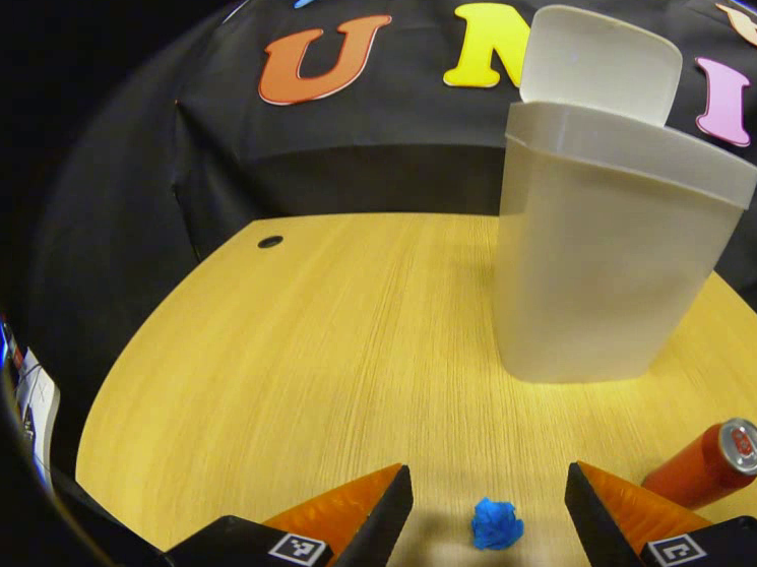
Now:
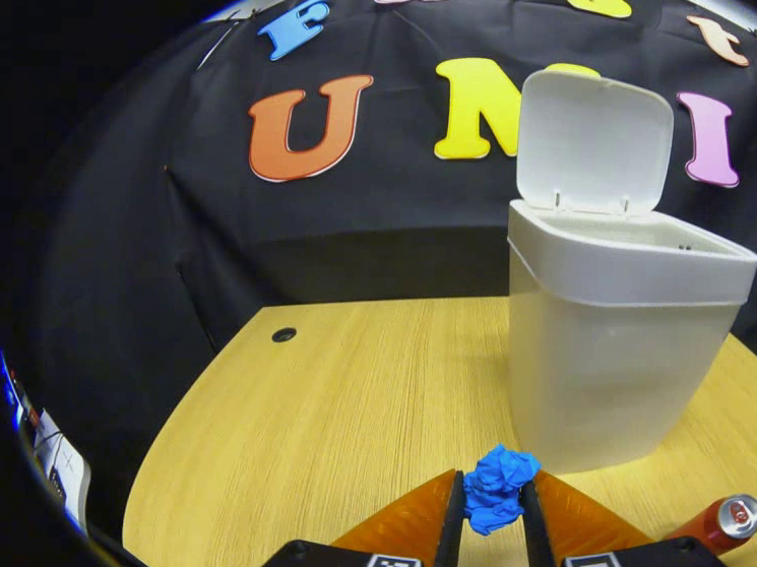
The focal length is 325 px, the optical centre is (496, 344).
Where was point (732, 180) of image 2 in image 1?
[743, 140]
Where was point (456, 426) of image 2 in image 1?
[433, 325]
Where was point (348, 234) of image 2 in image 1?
[347, 149]
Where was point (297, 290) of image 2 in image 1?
[290, 204]
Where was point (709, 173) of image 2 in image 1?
[720, 129]
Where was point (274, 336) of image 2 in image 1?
[260, 244]
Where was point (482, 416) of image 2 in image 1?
[461, 317]
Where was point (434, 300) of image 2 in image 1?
[426, 217]
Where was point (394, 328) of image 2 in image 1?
[382, 239]
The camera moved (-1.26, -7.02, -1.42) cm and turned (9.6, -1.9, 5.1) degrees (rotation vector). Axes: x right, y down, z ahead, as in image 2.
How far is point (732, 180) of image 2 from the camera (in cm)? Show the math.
Same point in image 1: (743, 140)
Lens distortion: too large to triangulate
Estimated depth ≈ 51.3 cm
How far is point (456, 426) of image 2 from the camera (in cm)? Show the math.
Same point in image 1: (433, 325)
Lens distortion: too large to triangulate
Estimated depth ≈ 38.4 cm
